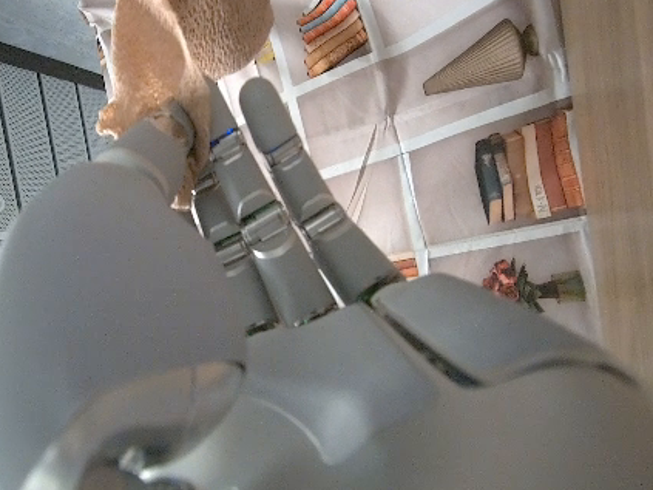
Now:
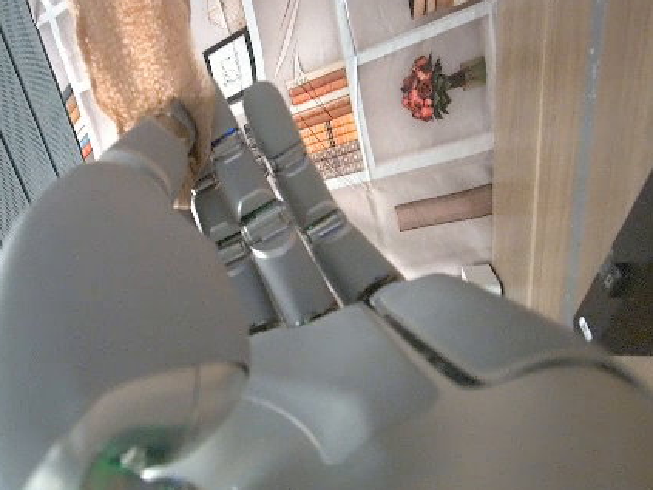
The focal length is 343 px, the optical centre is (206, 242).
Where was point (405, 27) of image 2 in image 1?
[481, 230]
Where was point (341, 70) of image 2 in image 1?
[411, 260]
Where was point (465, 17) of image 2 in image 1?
[551, 231]
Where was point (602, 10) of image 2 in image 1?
out of view
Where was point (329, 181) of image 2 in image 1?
hidden
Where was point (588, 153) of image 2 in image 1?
out of view
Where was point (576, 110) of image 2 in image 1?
out of view
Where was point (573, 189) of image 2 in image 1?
out of view
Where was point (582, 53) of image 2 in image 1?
out of view
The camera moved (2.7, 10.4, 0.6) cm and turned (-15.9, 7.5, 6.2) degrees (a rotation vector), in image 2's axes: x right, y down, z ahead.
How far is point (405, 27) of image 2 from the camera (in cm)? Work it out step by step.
In image 1: (481, 230)
Lens distortion: small, but non-square pixels can throw off triangulation
Depth ≈ 54.9 cm
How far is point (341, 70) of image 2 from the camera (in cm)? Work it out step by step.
In image 1: (411, 260)
Lens distortion: small, but non-square pixels can throw off triangulation
Depth ≈ 60.1 cm
